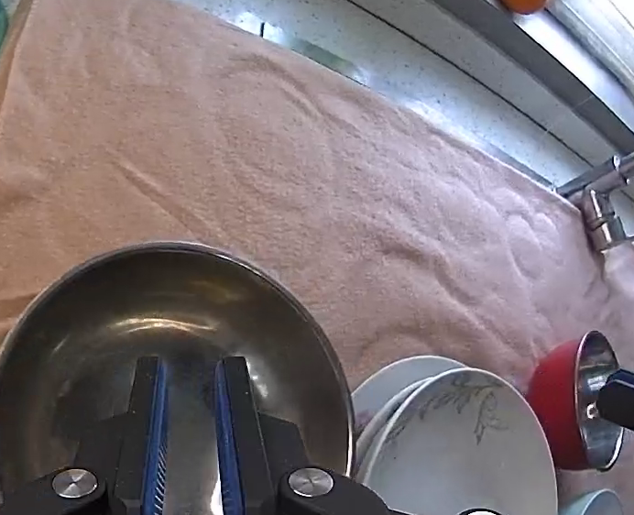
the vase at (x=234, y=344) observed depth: no vase in view
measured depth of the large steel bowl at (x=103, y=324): 7.8 inches
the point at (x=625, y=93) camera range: 30.8 inches
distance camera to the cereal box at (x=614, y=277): can't see any cereal box
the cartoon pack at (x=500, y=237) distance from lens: not in frame
